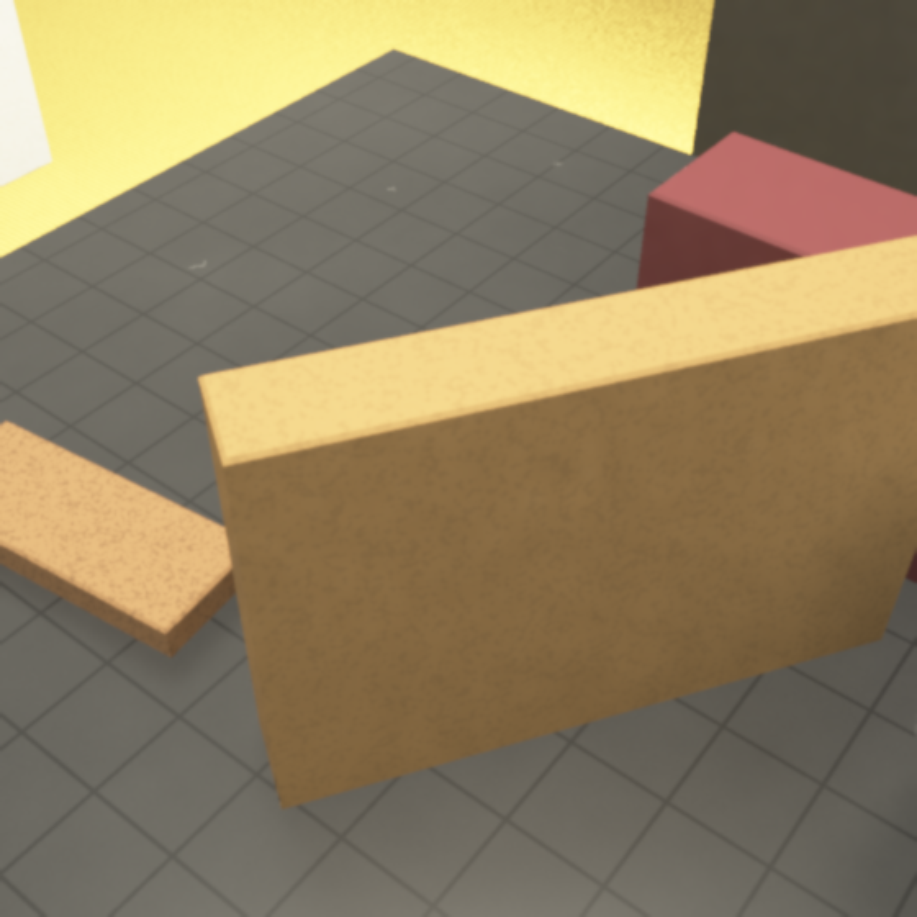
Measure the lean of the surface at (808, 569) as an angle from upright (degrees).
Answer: 0
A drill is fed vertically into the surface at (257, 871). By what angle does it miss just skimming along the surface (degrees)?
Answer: 90
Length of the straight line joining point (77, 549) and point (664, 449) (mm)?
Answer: 145
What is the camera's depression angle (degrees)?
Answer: 43
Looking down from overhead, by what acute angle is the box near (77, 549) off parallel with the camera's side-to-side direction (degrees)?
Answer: 32
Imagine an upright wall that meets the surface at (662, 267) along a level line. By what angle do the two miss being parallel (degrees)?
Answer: 0
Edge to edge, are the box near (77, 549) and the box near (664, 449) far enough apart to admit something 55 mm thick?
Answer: No
